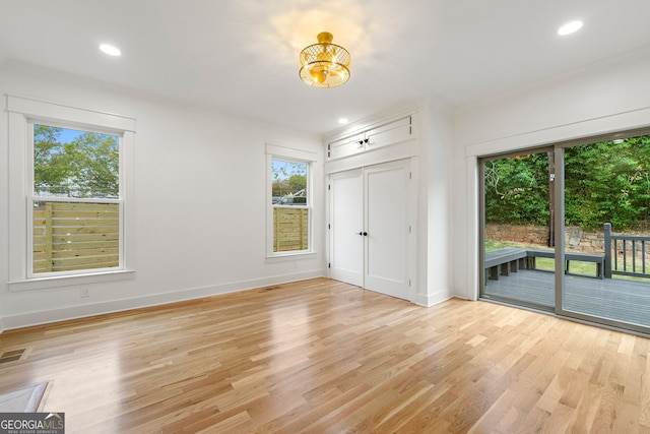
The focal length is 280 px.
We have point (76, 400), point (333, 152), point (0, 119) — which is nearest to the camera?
point (76, 400)

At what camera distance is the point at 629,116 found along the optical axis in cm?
279

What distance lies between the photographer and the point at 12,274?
2957mm

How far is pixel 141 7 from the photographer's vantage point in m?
2.18

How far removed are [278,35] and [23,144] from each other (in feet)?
9.88

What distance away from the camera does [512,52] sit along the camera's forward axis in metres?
2.77

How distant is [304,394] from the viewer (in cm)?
188

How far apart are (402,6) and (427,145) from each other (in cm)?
189

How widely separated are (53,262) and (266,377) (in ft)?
9.78

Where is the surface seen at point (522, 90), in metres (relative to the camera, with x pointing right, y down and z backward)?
(2.44, -1.56, -3.48)

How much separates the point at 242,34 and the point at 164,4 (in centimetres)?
60

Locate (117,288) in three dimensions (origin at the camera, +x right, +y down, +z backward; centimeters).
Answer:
(-258, 88, -349)

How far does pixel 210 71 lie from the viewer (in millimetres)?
3139

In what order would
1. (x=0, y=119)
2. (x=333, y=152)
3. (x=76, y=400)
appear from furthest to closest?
(x=333, y=152)
(x=0, y=119)
(x=76, y=400)

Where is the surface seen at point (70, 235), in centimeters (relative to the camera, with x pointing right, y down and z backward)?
(-299, 21, -330)

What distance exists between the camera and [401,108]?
13.1ft

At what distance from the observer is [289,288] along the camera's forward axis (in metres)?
4.64

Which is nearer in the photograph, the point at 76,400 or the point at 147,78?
the point at 76,400

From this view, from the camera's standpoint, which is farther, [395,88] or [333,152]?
[333,152]

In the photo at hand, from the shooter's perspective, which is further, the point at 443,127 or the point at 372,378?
the point at 443,127

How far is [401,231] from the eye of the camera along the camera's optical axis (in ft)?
13.5

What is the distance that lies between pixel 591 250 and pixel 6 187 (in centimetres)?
637

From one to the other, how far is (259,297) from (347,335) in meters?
1.78
